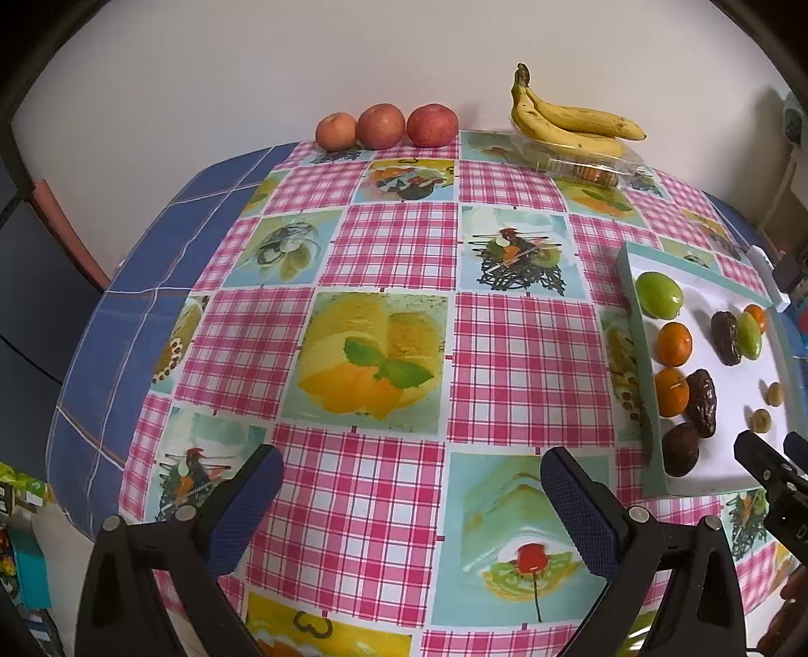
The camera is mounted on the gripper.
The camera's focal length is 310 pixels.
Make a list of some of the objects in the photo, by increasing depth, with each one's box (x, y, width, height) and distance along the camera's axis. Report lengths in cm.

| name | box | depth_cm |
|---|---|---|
| green fruit | [635, 271, 49, 49] | 19.9 |
| green fruit | [530, 247, 31, 21] | 26.5 |
| yellow banana | [511, 65, 114, 92] | 27.9 |
| yellow banana | [519, 63, 127, 77] | 28.2 |
| clear plastic container | [511, 121, 132, 67] | 30.1 |
| red apple | [407, 104, 52, 44] | 35.5 |
| red apple | [357, 103, 49, 47] | 36.5 |
| red apple | [315, 112, 42, 40] | 38.1 |

